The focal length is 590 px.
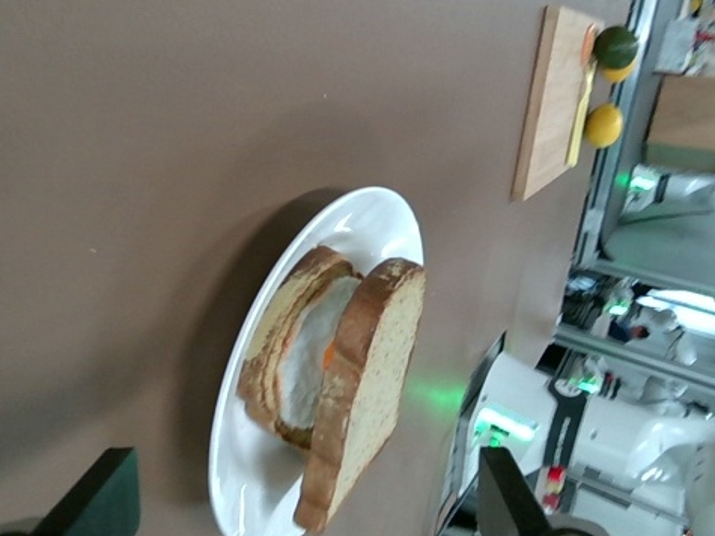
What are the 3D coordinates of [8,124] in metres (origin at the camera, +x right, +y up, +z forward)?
(-0.108, 0.044, 0.175)

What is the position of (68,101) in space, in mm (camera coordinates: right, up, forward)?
(-97, 56, 190)

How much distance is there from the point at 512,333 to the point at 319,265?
0.746 m

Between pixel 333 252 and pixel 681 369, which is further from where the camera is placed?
pixel 681 369

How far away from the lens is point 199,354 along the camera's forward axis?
11.34 inches

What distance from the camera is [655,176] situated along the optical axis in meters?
2.439

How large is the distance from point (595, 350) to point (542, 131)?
86.6 cm

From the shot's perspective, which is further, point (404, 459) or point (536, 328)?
point (536, 328)

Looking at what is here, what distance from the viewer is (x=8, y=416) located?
0.671ft

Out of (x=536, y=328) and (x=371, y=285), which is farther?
(x=536, y=328)

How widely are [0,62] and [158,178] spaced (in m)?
0.075

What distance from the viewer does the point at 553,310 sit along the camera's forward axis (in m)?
1.393

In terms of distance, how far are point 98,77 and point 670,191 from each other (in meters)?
2.623

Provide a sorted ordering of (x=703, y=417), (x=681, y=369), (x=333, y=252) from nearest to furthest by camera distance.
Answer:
(x=333, y=252) < (x=703, y=417) < (x=681, y=369)

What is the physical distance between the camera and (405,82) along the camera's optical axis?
40.4 cm

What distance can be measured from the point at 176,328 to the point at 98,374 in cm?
4.2

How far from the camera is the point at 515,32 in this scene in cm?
58.9

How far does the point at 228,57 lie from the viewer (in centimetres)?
24.9

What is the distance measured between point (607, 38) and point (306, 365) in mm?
789

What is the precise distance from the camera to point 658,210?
2456 mm

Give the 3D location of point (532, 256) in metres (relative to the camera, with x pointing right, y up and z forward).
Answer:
(0.295, 0.020, 0.992)

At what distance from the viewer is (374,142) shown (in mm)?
388

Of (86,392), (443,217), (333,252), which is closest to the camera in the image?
(86,392)
